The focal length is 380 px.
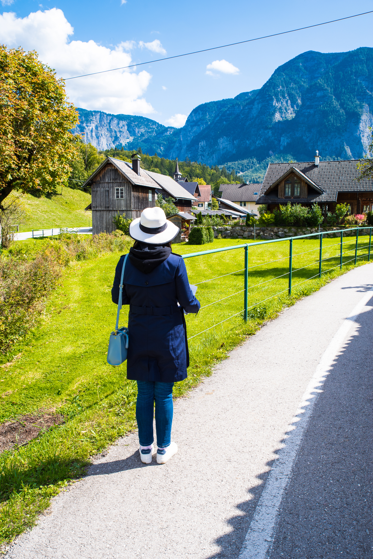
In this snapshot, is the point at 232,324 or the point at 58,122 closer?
the point at 232,324

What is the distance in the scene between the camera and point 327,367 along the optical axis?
15.9 feet

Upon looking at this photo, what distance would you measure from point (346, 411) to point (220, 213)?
6857 cm

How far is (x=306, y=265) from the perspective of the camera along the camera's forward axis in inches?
648

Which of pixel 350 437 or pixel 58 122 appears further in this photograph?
pixel 58 122

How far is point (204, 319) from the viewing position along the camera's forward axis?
8648mm

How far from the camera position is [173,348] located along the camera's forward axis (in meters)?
2.97

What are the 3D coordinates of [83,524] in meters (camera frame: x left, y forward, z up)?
(0.66, 2.41, -1.57)

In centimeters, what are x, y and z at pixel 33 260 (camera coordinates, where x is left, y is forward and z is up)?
(600, 1480, 76)

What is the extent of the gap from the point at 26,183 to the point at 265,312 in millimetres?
20870

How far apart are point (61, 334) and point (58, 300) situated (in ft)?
10.5

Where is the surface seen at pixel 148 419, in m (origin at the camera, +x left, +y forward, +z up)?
(0.31, 3.03, -1.13)

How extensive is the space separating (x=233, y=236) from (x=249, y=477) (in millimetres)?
36736

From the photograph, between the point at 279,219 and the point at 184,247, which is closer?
the point at 184,247

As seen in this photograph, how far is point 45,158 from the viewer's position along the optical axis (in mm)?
23422

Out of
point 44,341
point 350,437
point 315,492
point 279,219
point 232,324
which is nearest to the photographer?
point 315,492

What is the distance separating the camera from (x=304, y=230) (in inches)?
1348

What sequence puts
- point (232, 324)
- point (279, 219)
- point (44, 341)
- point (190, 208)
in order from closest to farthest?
point (232, 324), point (44, 341), point (279, 219), point (190, 208)

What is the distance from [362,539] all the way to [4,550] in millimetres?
2114

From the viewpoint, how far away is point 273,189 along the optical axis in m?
44.1

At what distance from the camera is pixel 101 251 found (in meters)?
20.7

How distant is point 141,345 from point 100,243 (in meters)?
19.0

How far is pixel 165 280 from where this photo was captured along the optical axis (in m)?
2.84
